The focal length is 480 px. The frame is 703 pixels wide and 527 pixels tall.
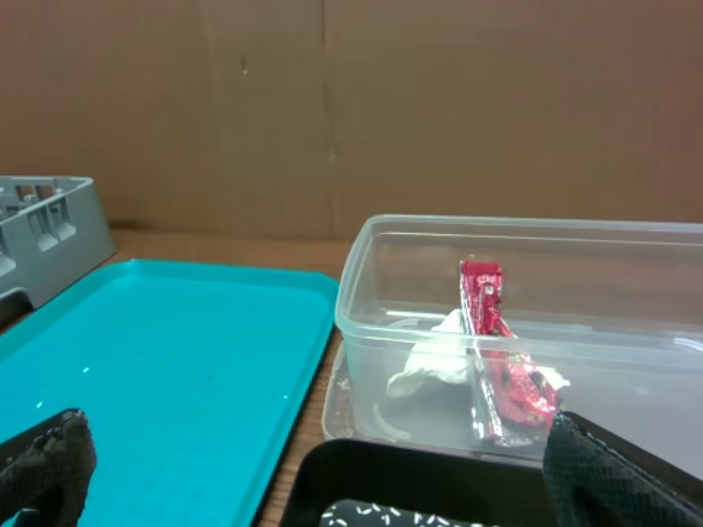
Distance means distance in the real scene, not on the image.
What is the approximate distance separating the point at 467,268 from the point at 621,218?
311mm

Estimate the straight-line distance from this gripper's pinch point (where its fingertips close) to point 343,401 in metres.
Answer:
0.27

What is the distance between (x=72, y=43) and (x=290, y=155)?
0.32m

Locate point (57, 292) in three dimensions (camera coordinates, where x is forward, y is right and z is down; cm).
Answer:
(52.1, -33.9, 3.3)

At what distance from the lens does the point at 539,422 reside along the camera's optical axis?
0.939ft

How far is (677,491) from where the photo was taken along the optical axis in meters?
0.07

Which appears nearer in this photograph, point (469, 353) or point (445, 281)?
point (469, 353)

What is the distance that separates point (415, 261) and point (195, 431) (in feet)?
0.76

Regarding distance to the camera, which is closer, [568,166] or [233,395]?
[233,395]

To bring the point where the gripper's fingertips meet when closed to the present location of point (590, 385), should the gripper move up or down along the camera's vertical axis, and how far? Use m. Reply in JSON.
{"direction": "down", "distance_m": 0.032}

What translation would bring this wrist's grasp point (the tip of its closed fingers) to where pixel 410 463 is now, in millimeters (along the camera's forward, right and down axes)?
(172, 40, 77)

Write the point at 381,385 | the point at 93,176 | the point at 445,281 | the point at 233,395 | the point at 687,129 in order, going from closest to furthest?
1. the point at 381,385
2. the point at 233,395
3. the point at 445,281
4. the point at 687,129
5. the point at 93,176

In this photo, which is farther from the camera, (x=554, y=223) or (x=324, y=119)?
(x=324, y=119)

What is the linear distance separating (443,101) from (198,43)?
0.982 feet

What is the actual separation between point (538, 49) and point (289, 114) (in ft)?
0.93

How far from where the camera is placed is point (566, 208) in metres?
0.57

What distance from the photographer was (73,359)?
0.41m

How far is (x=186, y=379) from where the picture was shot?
0.38 metres

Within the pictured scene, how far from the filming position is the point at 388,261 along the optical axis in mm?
431

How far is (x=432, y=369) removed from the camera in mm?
303

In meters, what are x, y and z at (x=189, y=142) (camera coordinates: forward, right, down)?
(0.620, -0.217, -0.162)

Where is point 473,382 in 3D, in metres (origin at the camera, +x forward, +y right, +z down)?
(0.291, 0.073, 0.072)

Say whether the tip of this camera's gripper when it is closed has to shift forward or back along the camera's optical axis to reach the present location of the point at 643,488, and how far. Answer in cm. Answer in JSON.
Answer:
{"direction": "back", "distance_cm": 2.4}

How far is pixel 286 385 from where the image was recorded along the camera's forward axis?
1.228 feet

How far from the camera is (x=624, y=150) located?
0.53 meters

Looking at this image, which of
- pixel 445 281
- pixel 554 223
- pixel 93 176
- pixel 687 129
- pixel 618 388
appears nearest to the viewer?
pixel 618 388

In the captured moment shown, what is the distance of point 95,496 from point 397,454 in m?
0.19
